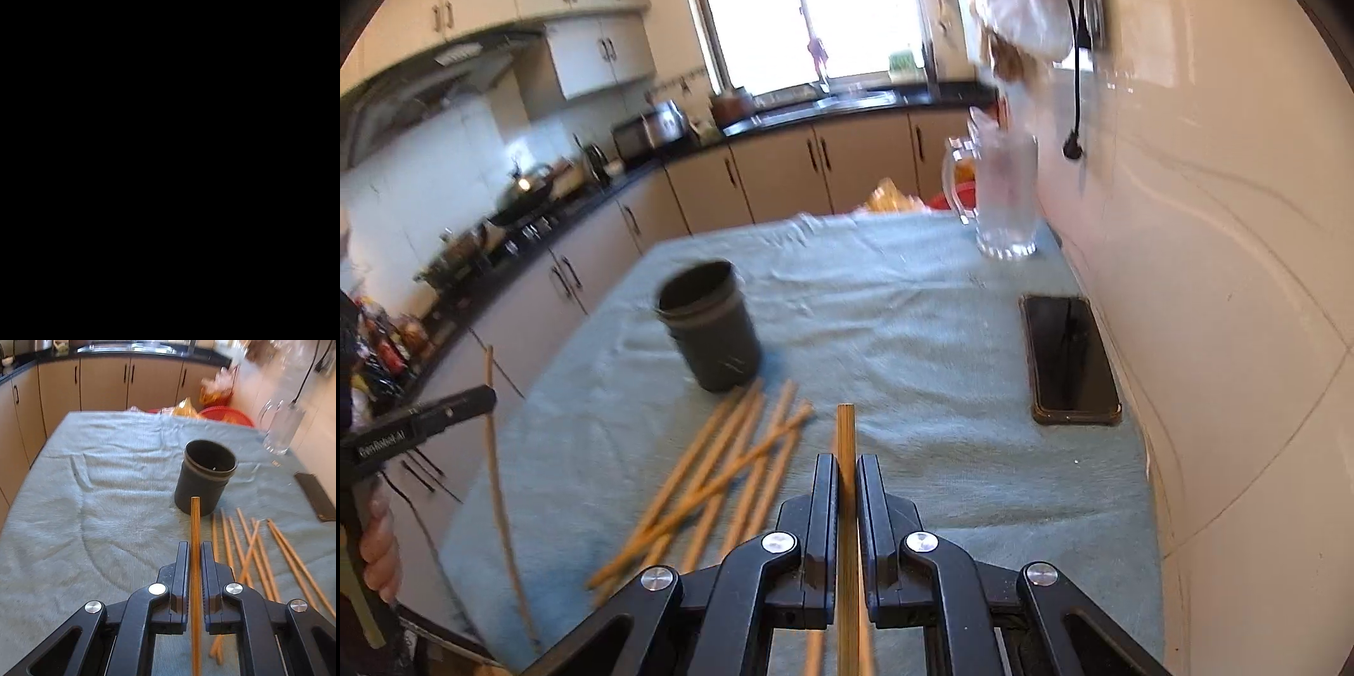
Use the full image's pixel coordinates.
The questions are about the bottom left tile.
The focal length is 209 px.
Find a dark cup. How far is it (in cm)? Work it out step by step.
Location: (206, 475)
Opposite edges: (179, 473), (227, 484)
Size in the image = √((227 − 179)² + (484 − 473)²) = 49 px
Physical size ≈ 7.2 cm
Depth = focal length × physical size ÷ size in the image = 209 × 7.2 ÷ 49 = 30.7 cm
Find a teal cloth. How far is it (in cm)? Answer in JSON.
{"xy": [62, 522], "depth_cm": 27.0}
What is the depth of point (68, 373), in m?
1.082
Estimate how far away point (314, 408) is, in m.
0.636
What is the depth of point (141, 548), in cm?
28.1
